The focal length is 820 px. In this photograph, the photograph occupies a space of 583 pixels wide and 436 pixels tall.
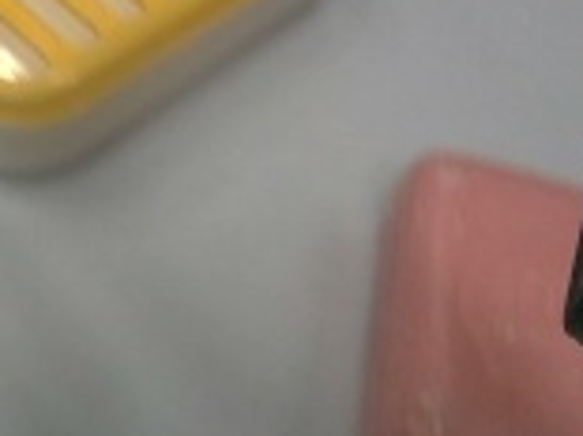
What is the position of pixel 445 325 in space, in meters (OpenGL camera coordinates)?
(0.030, -0.021, -0.171)

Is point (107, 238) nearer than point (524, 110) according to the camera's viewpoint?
Yes

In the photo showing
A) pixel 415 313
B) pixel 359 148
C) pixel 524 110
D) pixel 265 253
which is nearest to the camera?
pixel 415 313

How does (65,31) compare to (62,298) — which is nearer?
(62,298)

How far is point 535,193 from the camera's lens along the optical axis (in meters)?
0.192

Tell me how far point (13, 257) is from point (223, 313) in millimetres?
51

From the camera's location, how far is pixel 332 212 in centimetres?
21.4

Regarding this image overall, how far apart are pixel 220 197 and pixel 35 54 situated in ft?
0.201

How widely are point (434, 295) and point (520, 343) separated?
1.8 cm

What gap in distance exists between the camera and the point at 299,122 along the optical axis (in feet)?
0.744

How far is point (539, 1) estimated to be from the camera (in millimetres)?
275

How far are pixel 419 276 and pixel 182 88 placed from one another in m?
0.086

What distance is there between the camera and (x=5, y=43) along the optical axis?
205 millimetres

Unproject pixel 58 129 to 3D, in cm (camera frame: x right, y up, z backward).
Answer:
(-5.2, 2.0, -17.7)

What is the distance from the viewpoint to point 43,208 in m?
0.194

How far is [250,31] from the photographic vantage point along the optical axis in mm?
223

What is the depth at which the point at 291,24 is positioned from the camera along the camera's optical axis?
0.246 metres

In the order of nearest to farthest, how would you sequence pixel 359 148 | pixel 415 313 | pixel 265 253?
1. pixel 415 313
2. pixel 265 253
3. pixel 359 148

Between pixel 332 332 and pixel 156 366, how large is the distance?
42 millimetres

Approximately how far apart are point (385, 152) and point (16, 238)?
0.333 ft

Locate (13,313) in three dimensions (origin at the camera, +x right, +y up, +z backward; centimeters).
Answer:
(-6.3, -2.2, -17.9)

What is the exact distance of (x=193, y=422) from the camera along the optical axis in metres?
0.177

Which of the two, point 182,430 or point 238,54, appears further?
point 238,54
